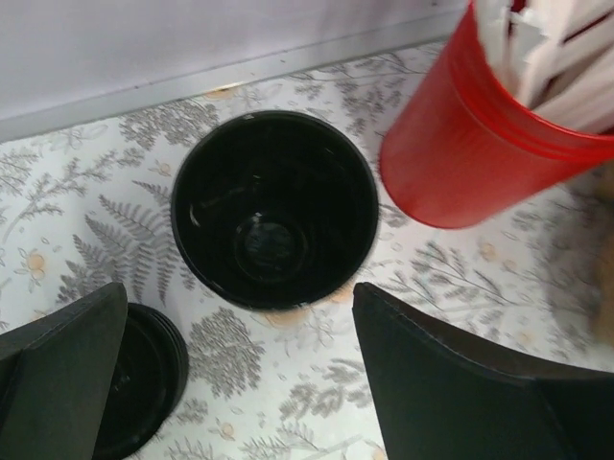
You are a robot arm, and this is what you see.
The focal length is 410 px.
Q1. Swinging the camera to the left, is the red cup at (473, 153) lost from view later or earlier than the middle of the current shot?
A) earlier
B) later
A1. A

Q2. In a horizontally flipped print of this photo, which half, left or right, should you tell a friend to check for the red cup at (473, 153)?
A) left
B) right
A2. A

